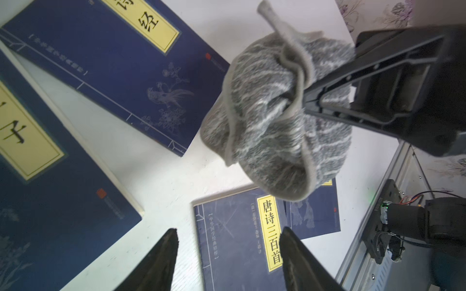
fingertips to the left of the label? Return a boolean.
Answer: False
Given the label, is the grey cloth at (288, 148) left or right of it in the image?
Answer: right
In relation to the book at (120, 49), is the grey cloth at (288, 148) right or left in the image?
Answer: right
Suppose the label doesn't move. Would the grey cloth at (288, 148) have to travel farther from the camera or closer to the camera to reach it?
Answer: farther
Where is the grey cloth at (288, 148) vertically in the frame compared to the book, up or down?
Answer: down
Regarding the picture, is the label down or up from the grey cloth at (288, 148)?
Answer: up
